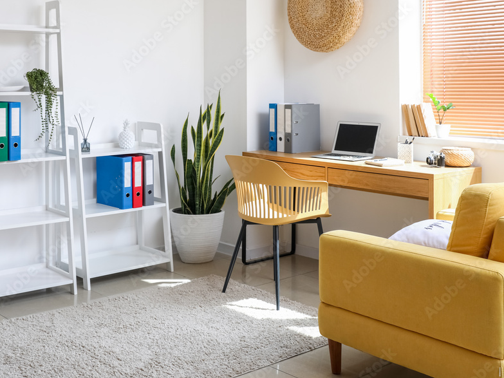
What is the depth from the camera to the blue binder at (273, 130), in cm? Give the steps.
Opposite edges: (272, 103), (272, 151)
Physical size across the line of sight ≈ 33.3 cm
Size in the image = 151 - 103 = 48 px
Focal length ≈ 580 px
Depth = focal length * physical size / size in the image = 580 * 33.3 / 48 = 402.4 cm
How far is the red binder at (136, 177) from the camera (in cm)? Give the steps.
Opposite edges: (136, 154), (138, 207)
Physical size across the line of sight ≈ 33.4 cm
Size in the image = sqrt((138 - 136)^2 + (207 - 154)^2) = 53 px
Depth = focal length * physical size / size in the image = 580 * 33.4 / 53 = 365.5 cm
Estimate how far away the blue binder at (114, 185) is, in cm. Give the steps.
Opposite edges: (114, 156), (115, 207)
Physical size across the line of sight ≈ 32.2 cm
Size in the image = sqrt((115 - 114)^2 + (207 - 156)^2) = 51 px
Depth = focal length * physical size / size in the image = 580 * 32.2 / 51 = 366.2 cm
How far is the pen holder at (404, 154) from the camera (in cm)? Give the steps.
Opposite edges: (405, 143), (405, 163)
Physical size across the line of sight ≈ 11.6 cm
Size in the image = 163 - 143 = 20 px
Depth = focal length * physical size / size in the image = 580 * 11.6 / 20 = 336.4 cm
